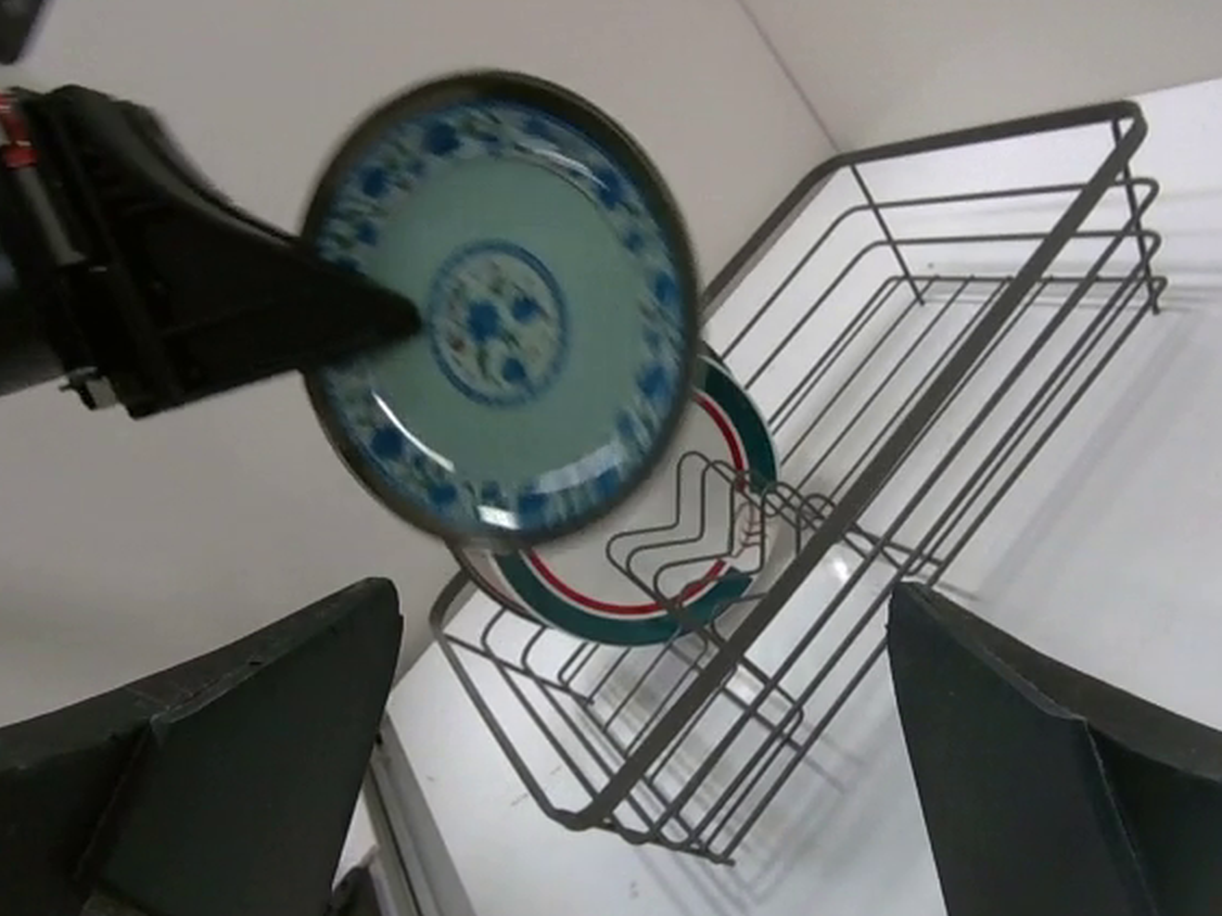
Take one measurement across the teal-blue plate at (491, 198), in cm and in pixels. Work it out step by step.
Real size: about 14.7 cm
Opposite edges: (498, 74), (505, 547)
Apparent size = sqrt((505 - 498)^2 + (547 - 74)^2) = 473 px
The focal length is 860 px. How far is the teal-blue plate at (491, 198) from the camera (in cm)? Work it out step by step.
Distance from the camera = focal length * real size / apparent size = 860 * 14.7 / 473 = 26.7 cm
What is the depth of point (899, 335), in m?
0.592
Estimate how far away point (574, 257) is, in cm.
27.3
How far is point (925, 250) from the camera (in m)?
0.643
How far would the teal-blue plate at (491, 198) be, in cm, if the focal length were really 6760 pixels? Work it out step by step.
Distance from the camera = focal length * real size / apparent size = 6760 * 14.7 / 473 = 210.1 cm
